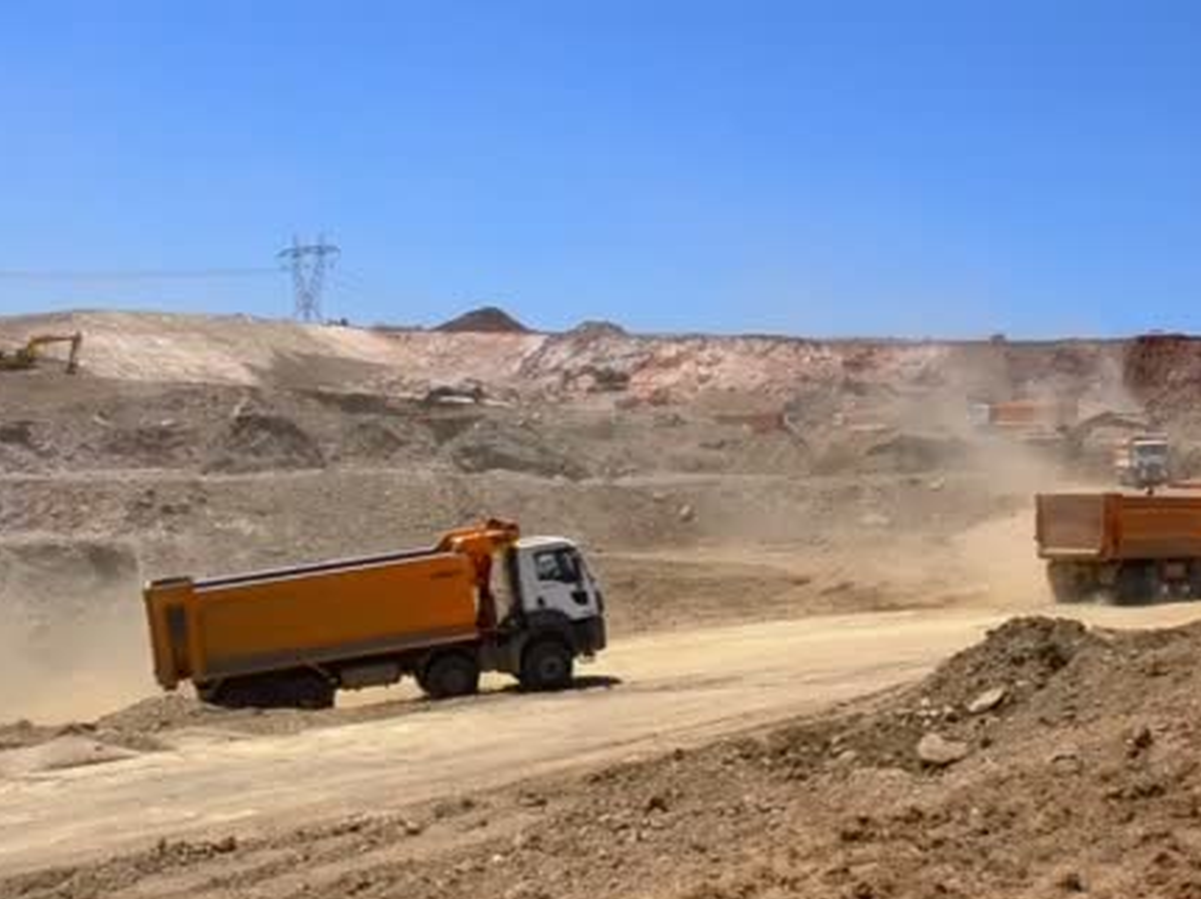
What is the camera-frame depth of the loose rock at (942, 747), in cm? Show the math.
Opposite edges: (917, 742), (964, 758)
Physical size parallel to the image plane ≈ 30.8 cm
Size in the image = √((964 − 917)² + (758 − 742)²) = 50 px
Focal length ≈ 1920 px
Distance = focal length × physical size ÷ size in the image = 1920 × 30.8 ÷ 50 = 1182.7 cm
